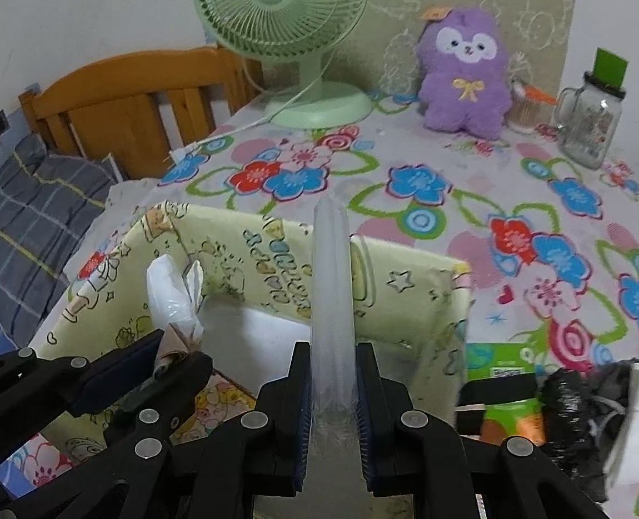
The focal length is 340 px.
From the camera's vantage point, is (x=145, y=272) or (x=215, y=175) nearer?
(x=145, y=272)

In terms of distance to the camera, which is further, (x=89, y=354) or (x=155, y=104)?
(x=155, y=104)

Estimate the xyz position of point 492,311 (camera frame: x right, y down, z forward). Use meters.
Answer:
(0.137, 0.040, 0.244)

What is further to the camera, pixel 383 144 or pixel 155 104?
pixel 155 104

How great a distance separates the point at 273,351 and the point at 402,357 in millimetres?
87

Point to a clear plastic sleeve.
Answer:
(330, 298)

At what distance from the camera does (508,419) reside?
0.165 metres

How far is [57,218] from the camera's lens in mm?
667

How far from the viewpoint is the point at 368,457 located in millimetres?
69

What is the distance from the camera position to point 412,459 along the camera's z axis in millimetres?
67

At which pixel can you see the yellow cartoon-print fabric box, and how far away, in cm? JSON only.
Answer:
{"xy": [278, 254], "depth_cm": 19.2}

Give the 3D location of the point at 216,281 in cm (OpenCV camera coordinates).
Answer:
(-7.2, 1.5, 23.4)

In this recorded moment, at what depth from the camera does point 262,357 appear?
225 millimetres

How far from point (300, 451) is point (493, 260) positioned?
265mm

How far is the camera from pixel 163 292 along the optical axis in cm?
16.3

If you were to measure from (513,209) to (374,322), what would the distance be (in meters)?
0.236

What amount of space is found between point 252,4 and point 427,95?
0.271m

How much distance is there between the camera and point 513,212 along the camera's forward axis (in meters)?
0.323

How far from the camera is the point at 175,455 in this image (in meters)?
0.068
